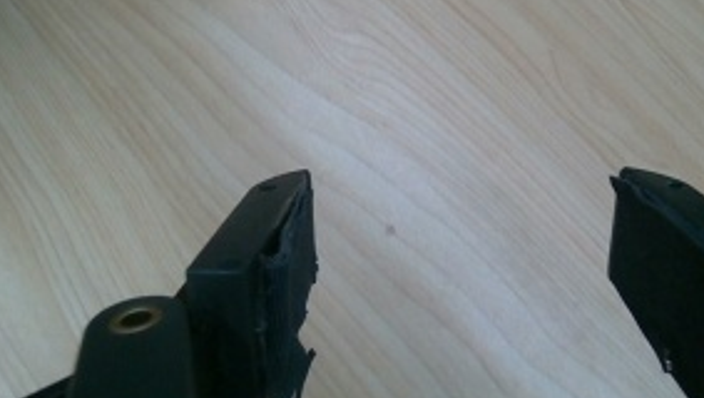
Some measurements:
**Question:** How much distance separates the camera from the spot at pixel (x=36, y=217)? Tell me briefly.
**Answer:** Depth: 0.199 m.

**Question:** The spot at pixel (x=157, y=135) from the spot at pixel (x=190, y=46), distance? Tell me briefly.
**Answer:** About 0.043 m, straight-line.

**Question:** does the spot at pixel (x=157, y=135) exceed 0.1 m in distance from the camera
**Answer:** Yep.

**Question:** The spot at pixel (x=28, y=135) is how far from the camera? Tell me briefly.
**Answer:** It's roughly 0.211 m from the lens.

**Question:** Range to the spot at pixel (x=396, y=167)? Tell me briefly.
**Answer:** Its depth is about 0.218 m.

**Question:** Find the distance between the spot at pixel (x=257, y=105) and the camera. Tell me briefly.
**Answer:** I'd estimate 0.224 m.

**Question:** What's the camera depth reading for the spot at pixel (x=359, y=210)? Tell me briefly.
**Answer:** 0.210 m from the camera.

